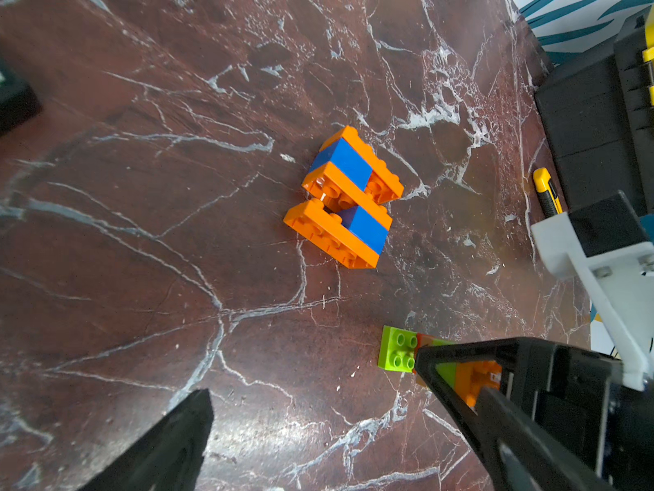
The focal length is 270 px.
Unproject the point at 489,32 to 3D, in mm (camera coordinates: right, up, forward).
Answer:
(230, 281, 374)

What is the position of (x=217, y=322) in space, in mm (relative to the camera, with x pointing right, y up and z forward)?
(-63, -42, 163)

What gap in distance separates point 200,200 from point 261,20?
0.126m

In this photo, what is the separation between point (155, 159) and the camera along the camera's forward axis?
15.2cm

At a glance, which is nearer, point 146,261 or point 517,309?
point 146,261

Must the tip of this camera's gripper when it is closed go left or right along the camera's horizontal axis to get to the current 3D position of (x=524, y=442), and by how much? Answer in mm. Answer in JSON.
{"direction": "right", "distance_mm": 45}

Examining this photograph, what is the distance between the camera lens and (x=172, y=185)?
0.155 metres

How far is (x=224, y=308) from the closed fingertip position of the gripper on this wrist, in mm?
97

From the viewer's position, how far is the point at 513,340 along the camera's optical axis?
13.6 centimetres

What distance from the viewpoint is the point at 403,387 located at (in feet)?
0.779

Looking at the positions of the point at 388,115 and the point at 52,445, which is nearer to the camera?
the point at 52,445

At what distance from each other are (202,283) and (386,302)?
0.477 feet

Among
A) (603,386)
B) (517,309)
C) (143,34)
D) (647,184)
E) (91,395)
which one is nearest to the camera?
(603,386)

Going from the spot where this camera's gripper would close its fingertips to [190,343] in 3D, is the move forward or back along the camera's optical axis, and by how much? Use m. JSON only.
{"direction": "forward", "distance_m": 0.060}

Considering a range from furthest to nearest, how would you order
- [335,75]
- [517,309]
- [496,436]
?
1. [517,309]
2. [335,75]
3. [496,436]

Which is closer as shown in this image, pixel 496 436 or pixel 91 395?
pixel 496 436

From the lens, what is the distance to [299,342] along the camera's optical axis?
189 millimetres

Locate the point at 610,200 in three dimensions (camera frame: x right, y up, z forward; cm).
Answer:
(15.5, 2.3, 14.1)

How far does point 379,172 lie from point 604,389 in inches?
6.23

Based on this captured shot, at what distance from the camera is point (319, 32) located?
8.48 inches

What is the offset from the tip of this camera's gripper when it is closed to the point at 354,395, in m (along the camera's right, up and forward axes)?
(0.017, -0.058, 0.115)

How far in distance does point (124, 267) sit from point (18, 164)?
5.6 cm

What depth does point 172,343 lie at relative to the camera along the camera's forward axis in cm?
15.0

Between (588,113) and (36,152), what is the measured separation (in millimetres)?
619

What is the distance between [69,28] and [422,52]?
0.286 meters

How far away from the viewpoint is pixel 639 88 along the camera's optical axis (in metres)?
0.341

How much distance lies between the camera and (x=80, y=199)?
135mm
